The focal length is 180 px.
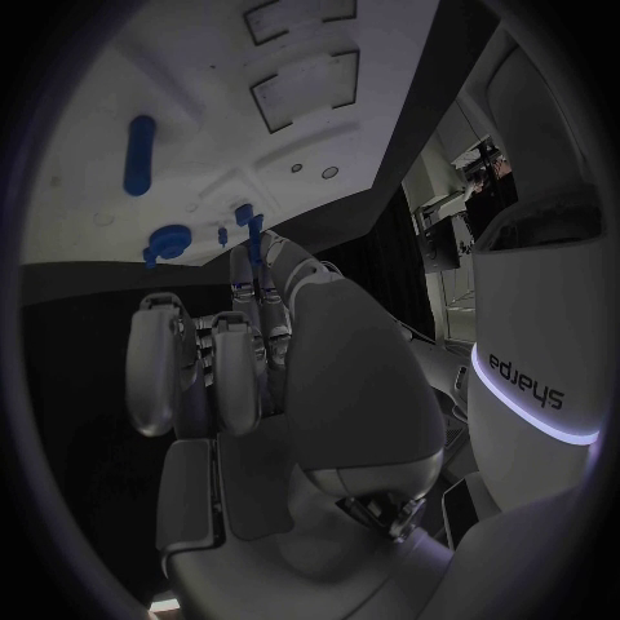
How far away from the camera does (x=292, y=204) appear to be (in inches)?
9.89

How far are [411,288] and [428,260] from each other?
0.36m

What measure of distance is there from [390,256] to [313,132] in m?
1.44

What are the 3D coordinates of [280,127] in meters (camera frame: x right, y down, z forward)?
(-0.017, -0.106, 0.099)

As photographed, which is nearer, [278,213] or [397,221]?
[278,213]

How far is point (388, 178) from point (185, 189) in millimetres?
312

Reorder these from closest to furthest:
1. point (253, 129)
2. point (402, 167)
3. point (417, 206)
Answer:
1. point (253, 129)
2. point (402, 167)
3. point (417, 206)

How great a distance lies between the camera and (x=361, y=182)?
0.25 meters

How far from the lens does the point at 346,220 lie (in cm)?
42.9

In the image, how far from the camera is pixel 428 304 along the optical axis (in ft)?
4.16

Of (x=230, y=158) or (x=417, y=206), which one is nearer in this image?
(x=230, y=158)

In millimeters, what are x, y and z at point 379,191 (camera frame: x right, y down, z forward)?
(152, -191, 305)

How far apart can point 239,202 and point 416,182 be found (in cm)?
160.8

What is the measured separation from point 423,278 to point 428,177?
0.67 metres

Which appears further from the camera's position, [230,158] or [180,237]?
[180,237]

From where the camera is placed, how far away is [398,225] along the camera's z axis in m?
1.29

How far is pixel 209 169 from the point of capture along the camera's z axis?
4.97 inches

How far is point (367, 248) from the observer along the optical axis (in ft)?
4.59

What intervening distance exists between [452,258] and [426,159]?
2.252ft

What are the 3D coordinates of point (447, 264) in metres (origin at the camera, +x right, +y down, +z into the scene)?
(1.224, -0.308, 1.173)

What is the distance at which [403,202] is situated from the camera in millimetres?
1243

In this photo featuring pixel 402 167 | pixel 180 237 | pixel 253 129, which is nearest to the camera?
pixel 253 129

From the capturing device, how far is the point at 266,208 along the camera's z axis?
234 mm
